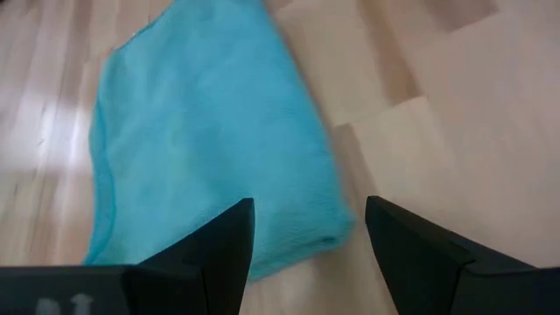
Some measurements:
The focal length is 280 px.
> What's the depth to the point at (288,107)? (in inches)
6.1 in.
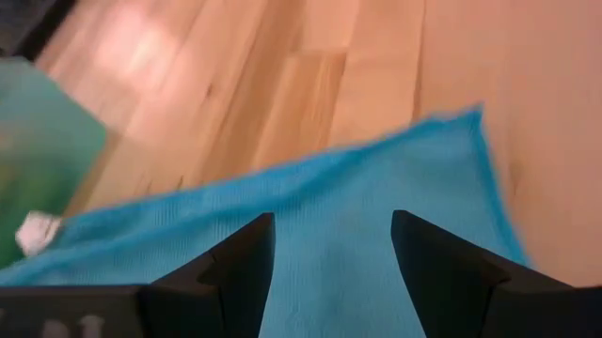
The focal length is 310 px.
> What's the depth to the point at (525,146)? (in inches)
5.4 in.
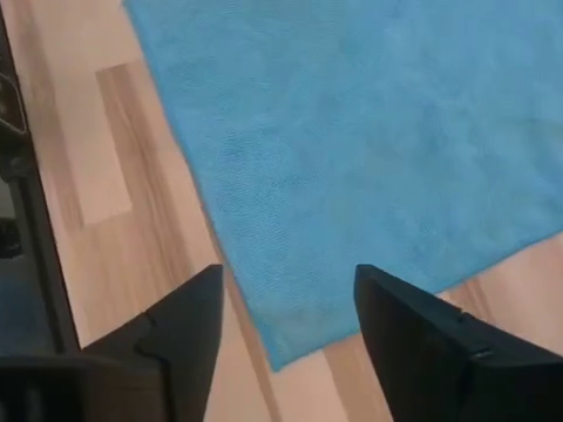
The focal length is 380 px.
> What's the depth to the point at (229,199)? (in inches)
10.0 in.
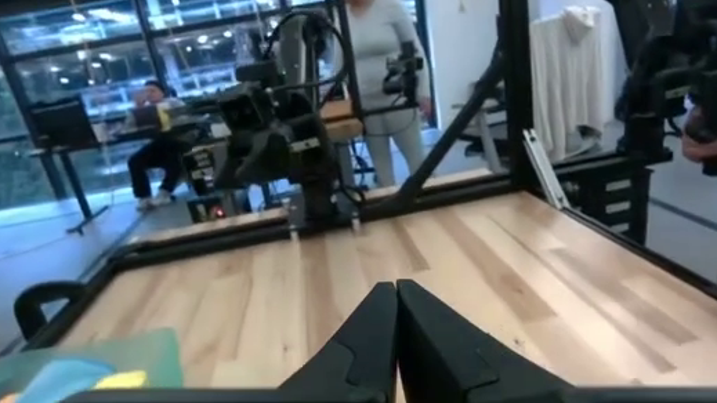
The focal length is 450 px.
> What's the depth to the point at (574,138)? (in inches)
90.0 in.
